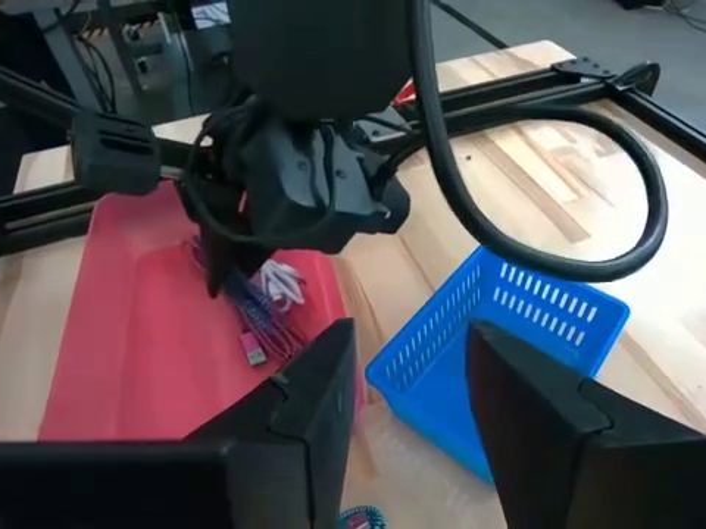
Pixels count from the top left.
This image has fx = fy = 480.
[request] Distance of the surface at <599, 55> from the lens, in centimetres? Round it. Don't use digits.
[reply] Two hundred fifty-five centimetres.
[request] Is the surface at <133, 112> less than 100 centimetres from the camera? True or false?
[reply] False.
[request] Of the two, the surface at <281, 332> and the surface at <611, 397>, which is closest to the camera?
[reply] The surface at <611, 397>.
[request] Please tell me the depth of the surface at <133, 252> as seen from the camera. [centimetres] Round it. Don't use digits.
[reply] Forty-six centimetres.
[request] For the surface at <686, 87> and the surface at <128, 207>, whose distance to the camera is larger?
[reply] The surface at <686, 87>.
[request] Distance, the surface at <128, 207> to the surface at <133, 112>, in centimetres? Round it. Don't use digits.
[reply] Two hundred eleven centimetres.
